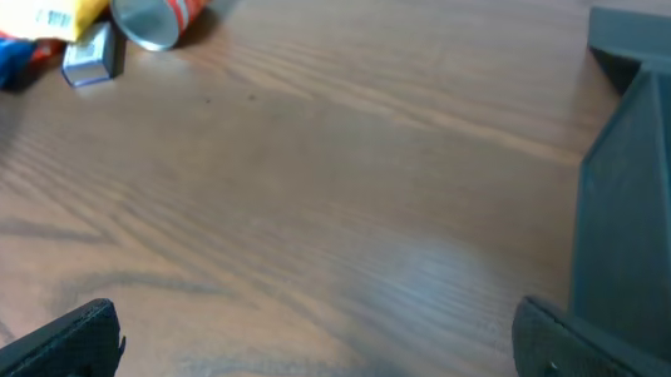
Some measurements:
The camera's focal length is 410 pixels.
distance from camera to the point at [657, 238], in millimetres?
158 millimetres
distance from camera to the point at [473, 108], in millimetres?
331 millimetres
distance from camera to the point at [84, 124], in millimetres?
324 millimetres
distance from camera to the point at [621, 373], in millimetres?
65 millimetres
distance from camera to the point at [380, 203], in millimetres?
272 millimetres
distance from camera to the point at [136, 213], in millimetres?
267 millimetres
